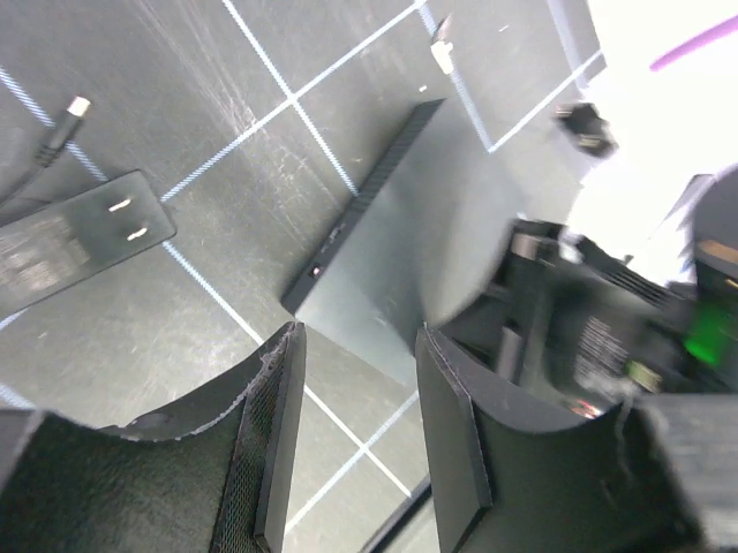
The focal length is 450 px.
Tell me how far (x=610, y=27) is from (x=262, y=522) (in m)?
0.422

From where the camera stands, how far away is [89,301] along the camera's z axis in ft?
0.750

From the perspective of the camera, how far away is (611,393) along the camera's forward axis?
178 mm

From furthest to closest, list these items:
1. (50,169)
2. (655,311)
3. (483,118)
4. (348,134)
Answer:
(483,118), (348,134), (50,169), (655,311)

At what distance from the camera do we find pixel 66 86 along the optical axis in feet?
0.675

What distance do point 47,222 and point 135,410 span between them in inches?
4.75

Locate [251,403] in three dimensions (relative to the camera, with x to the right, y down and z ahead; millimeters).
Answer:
(-22, 23, 85)

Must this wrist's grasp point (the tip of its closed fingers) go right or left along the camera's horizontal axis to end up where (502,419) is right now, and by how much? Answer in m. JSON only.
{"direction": "right", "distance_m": 0.025}

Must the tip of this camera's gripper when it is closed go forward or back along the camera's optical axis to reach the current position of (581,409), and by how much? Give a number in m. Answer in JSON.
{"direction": "forward", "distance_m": 0.050}

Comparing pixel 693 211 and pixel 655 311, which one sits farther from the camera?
pixel 655 311

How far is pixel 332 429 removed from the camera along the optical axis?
0.314m

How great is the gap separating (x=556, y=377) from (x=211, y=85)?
22.1cm

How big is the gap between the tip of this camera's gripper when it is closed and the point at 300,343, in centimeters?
2.1

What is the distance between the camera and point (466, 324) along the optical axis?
24.3 cm

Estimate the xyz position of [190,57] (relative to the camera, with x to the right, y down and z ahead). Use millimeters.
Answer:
(-90, -112, 226)

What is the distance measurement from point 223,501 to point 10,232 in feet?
0.548

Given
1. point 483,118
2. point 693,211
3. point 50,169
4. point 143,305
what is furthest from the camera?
point 483,118

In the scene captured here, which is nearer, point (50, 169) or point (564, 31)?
point (50, 169)

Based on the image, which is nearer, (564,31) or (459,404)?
(459,404)

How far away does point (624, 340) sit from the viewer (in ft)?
0.566

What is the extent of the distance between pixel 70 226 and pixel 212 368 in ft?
0.380

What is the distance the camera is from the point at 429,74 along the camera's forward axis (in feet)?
0.951

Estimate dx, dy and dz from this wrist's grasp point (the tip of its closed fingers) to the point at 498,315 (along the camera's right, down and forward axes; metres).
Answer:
(0.066, -0.001, 0.071)

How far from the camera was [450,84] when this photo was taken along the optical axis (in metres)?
0.299

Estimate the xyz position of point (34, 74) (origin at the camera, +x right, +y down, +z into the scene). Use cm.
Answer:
(-15.0, -9.1, 20.0)

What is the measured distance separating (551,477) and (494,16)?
32.9 centimetres

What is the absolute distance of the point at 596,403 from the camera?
188mm
